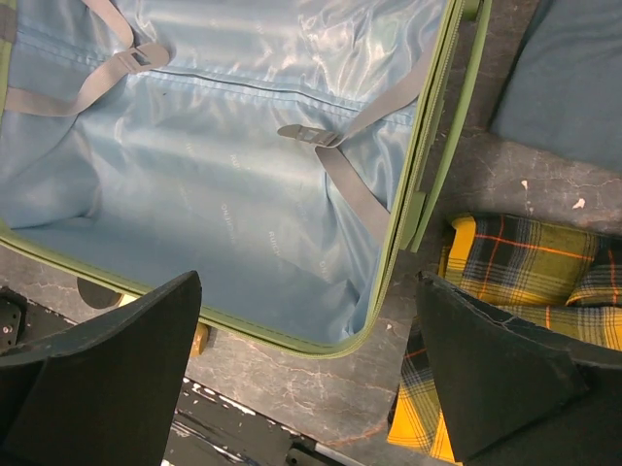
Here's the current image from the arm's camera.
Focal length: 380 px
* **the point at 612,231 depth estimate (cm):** 32.6
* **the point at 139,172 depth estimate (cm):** 44.4
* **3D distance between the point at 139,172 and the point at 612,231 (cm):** 48.3
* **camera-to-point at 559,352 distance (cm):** 7.0
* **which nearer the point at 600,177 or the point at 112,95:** point at 600,177
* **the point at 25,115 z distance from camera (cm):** 39.7
